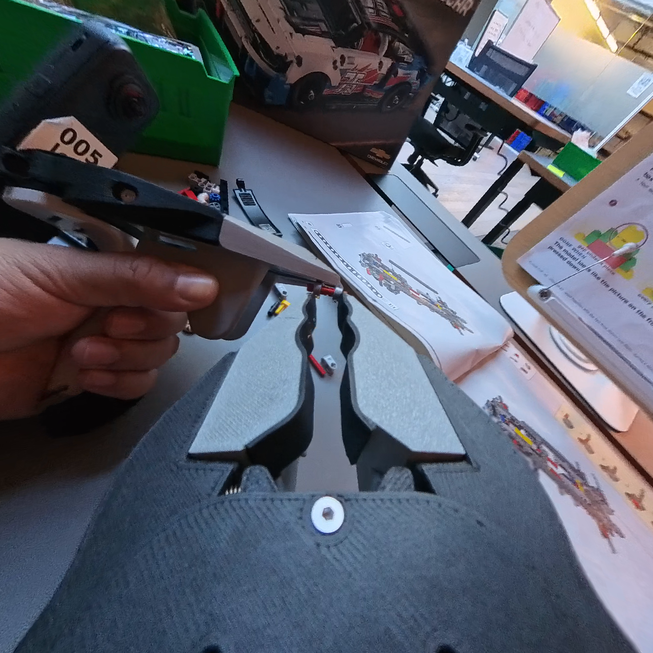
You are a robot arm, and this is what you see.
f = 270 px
How far back from the lens is the short red pin at (x=328, y=290)? Answer in millimetres. Tell me briefly. Its depth is about 148 mm.
how far away is the booklet at (x=406, y=282) from the camera in this shot
Answer in millimetres. Tell me briefly. 338 mm or so.
Please give distance of the small grey connector at (x=329, y=362) from the green bin at (x=183, y=91). Answer in millimetres. Tell me briefly. Roughly 305 mm in a straight line.
Taking depth into account, what's the distance between the race car at (x=335, y=70) and the short red pin at (x=328, y=290)? Answer in millimetres. Tell me briefly. I get 505 mm.
The small grey connector at (x=329, y=362) is how far from the camera? Answer in millimetres. Tell me briefly. Approximately 235 mm.
